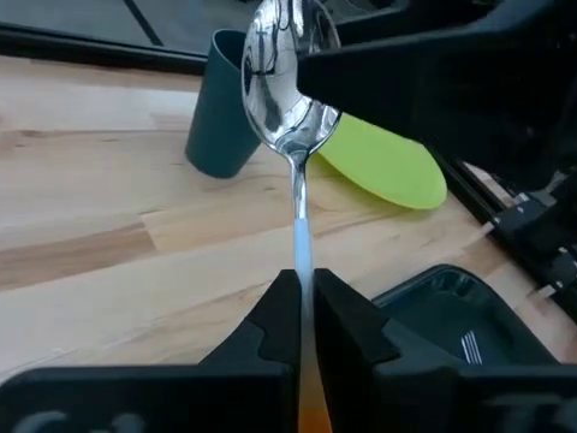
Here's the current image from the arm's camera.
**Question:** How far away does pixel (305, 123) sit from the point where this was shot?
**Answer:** roughly 0.125 meters

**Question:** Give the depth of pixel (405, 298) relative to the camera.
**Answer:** roughly 0.354 meters

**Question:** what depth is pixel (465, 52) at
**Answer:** roughly 0.113 meters

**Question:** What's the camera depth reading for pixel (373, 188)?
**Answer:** roughly 0.479 meters

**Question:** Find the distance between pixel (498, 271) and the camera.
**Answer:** roughly 0.510 meters

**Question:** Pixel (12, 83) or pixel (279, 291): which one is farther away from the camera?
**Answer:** pixel (12, 83)

